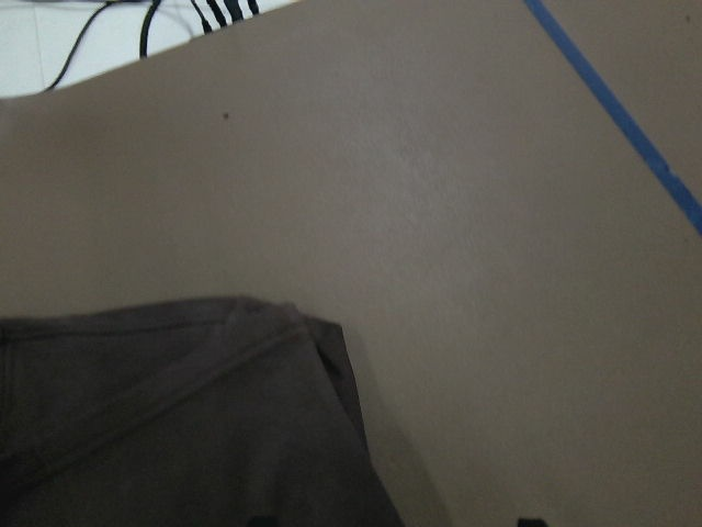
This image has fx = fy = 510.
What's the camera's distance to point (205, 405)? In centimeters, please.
I'd say 25.0 cm.
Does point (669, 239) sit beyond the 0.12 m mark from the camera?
Yes
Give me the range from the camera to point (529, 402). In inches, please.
9.3 in, roughly.
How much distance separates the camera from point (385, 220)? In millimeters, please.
About 283 mm from the camera.
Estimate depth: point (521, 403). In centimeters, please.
About 23.7 cm.
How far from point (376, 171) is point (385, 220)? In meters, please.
That's roughly 0.033 m.
